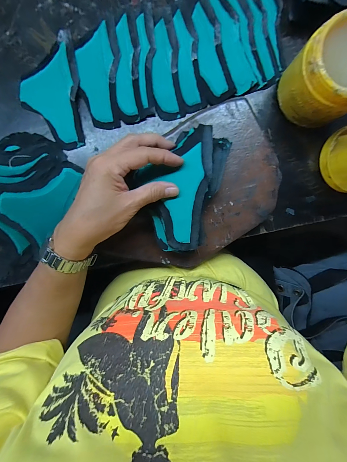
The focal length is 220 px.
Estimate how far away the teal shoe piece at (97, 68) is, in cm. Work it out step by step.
Edge pixels: (102, 21), (118, 126)
True size ≈ 14.4 cm
Apparent size = √((118 − 102)² + (126 − 21)²) = 106 px
Depth = focal length × true size / apparent size = 220 × 14.4 / 106 = 29.9 cm
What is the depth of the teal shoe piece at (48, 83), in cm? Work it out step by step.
Edge pixels: (60, 32), (71, 150)
True size ≈ 16.1 cm
Apparent size = √((71 − 60)² + (150 − 32)²) = 119 px
Depth = focal length × true size / apparent size = 220 × 16.1 / 119 = 29.8 cm
